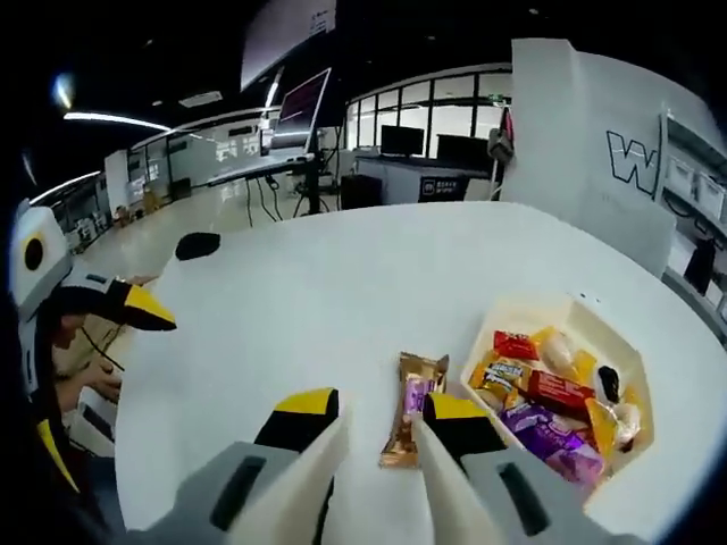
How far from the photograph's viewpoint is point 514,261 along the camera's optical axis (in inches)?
14.04

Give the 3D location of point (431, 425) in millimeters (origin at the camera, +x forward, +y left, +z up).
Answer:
(82, -22, -57)

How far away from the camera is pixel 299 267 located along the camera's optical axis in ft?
1.020

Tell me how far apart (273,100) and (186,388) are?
19.695 ft

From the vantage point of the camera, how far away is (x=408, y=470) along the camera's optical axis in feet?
0.366

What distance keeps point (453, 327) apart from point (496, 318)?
0.045 m

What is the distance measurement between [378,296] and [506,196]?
96.50 inches

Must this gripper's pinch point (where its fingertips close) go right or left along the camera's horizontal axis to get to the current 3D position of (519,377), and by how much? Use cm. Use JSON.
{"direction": "right", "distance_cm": 9.8}

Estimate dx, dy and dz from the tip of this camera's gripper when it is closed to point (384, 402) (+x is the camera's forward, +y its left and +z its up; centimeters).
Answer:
(2.7, 0.6, -2.9)

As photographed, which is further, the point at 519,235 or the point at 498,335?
the point at 519,235

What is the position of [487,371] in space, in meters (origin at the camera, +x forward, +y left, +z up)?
(0.151, -0.080, -0.064)

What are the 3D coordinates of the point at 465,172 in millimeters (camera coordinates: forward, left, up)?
(1980, -835, 1055)

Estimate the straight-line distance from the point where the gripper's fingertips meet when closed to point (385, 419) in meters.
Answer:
0.040

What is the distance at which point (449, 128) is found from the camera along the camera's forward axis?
3.005 m

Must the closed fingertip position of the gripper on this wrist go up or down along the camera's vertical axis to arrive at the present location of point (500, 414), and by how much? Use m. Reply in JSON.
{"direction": "down", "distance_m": 0.034}

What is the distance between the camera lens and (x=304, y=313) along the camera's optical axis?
9.14 inches

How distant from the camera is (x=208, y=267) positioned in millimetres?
306

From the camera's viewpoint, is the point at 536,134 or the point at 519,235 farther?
the point at 536,134

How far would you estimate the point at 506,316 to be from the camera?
0.200 metres

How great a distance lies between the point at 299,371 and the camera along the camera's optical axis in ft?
0.570

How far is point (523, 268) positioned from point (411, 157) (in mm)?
2603

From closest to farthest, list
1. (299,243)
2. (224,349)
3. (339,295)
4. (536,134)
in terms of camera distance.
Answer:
(224,349), (339,295), (299,243), (536,134)

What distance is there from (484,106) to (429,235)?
333.7cm

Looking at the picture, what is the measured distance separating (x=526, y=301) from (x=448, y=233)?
0.852ft

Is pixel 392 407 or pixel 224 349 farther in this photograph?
pixel 224 349

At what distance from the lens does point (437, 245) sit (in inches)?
15.31

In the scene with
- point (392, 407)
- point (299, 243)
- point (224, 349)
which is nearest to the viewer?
point (392, 407)
